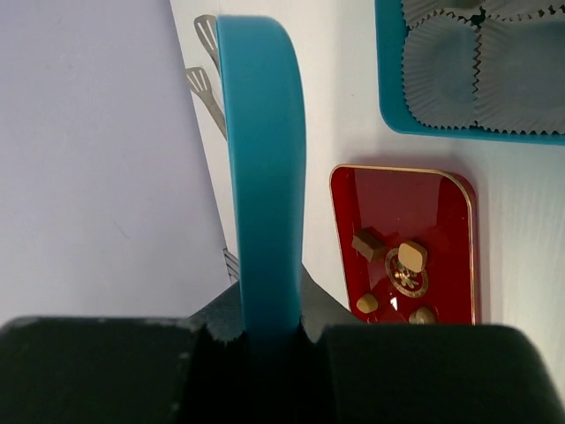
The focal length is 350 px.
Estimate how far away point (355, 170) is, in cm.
37.5
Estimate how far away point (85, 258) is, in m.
0.73
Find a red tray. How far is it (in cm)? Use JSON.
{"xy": [425, 207], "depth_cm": 31.3}
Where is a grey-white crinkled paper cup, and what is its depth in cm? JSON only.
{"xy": [521, 86], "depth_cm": 21.4}
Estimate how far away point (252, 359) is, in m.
0.07
